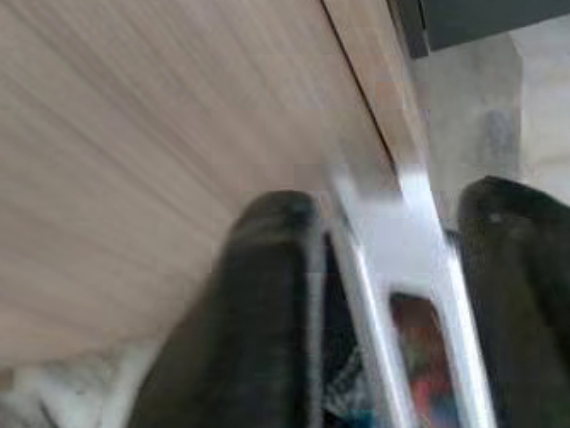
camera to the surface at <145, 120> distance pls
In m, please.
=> 0.300m
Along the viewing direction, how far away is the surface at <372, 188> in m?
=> 0.428m
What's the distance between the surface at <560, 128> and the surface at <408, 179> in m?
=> 0.366m
